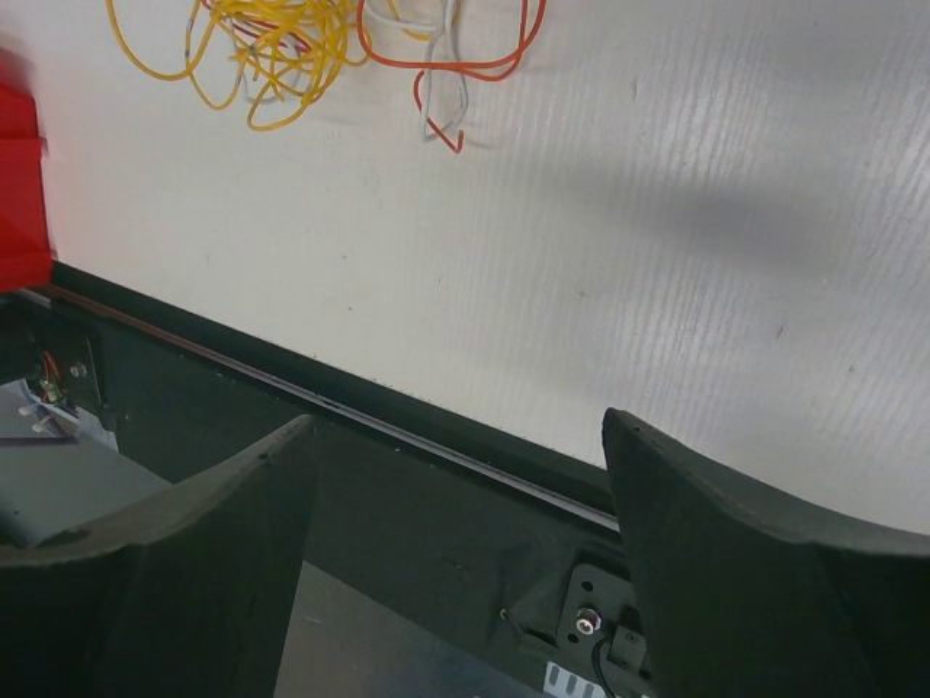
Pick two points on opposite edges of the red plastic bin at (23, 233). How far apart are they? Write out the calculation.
Real span: about 14.5 cm
Opposite edges: (26, 95), (26, 285)
Apparent span = 285 - 95 = 190 px
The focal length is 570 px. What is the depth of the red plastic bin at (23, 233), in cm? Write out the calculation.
Distance from the camera = focal length * real span / apparent span = 570 * 14.5 / 190 = 43.5 cm
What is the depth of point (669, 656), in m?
0.105
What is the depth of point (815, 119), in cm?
19.0
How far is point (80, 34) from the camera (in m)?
0.349
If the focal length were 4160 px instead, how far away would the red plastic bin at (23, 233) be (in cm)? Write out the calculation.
Distance from the camera = focal length * real span / apparent span = 4160 * 14.5 / 190 = 317.5 cm
